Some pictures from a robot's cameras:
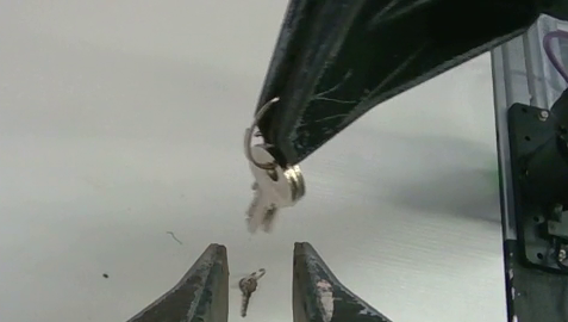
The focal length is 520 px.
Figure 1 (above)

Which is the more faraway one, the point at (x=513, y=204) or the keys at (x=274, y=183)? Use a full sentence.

Ranking the point at (x=513, y=204) and the keys at (x=274, y=183) by depth, the farther comes out as the point at (x=513, y=204).

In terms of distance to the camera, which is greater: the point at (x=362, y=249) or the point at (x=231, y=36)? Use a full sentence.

Of the two, the point at (x=362, y=249) and the point at (x=231, y=36), the farther is the point at (x=231, y=36).

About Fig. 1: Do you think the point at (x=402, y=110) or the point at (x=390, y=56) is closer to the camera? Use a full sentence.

The nearer to the camera, of the point at (x=402, y=110) and the point at (x=390, y=56), is the point at (x=390, y=56).

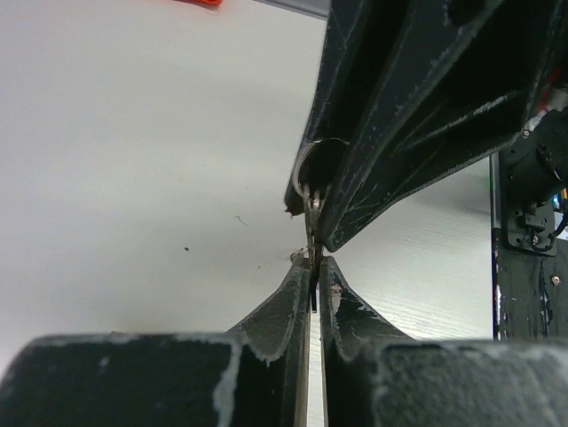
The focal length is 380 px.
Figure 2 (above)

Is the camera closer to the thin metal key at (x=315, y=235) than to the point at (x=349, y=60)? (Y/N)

N

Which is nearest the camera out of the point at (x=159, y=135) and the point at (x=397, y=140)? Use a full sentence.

In this photo, of the point at (x=159, y=135) and the point at (x=397, y=140), the one closer to the camera is the point at (x=397, y=140).

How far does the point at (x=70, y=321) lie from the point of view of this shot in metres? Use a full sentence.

The depth at the point at (x=70, y=321) is 0.381 m.

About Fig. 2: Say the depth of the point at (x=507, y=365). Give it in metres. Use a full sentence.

The depth of the point at (x=507, y=365) is 0.030 m.

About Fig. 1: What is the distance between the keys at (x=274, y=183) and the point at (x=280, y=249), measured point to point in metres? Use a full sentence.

A straight line from the keys at (x=274, y=183) to the point at (x=280, y=249) would be 0.330 m long.

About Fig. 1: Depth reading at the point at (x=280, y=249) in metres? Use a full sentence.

The point at (x=280, y=249) lies at roughly 0.459 m from the camera.

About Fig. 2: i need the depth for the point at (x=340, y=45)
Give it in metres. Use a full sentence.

From the look of it, the point at (x=340, y=45) is 0.106 m from the camera.

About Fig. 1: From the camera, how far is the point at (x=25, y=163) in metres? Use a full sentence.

Along the camera's viewing axis, the point at (x=25, y=163) is 0.460 m out.

